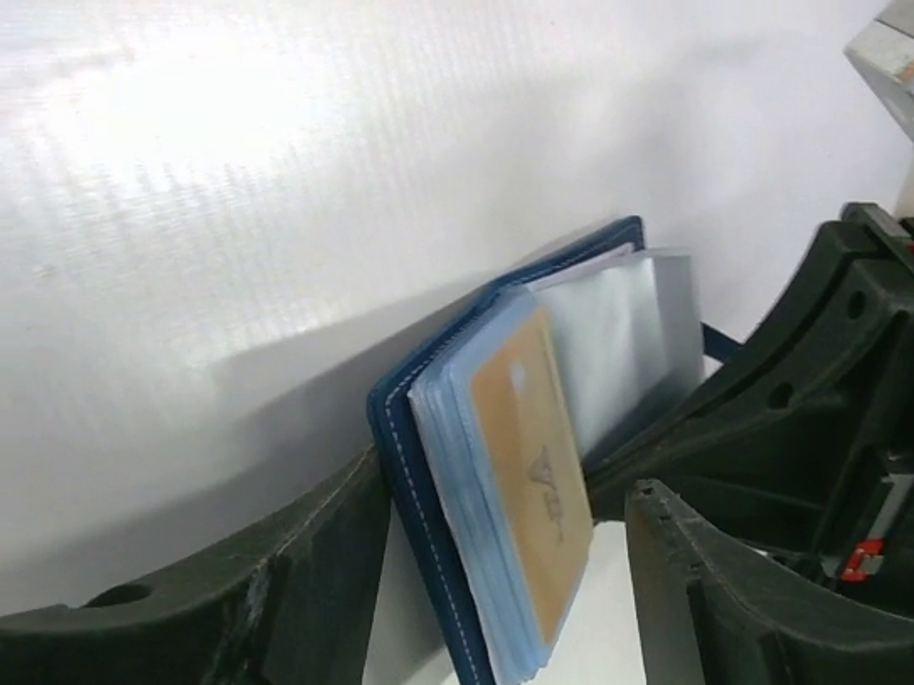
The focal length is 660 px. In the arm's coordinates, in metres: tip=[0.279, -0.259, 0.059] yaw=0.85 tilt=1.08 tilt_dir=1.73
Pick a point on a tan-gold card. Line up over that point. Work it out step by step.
Tan-gold card: pixel (517, 396)
Where the gripper would land: (469, 485)
Error right in the image ≈ 0.024 m
Error up in the image ≈ 0.018 m
Image right, in the arm's axes = (cos(yaw), sin(yaw)) = (cos(0.85), sin(0.85)) = (0.660, 0.751)
Image up, in the arm's axes = (-sin(yaw), cos(yaw)) = (-0.751, 0.660)
Move = error right × image right + error up × image up = 0.024 × (0.660, 0.751) + 0.018 × (-0.751, 0.660) = (0.002, 0.030) m
Target = tip + move = (0.279, -0.259) + (0.002, 0.030) = (0.281, -0.229) m
Distance to move = √(0.002² + 0.030²) = 0.030 m
Lined up already (within 0.02 m)? 0.030 ≥ 0.02, so no
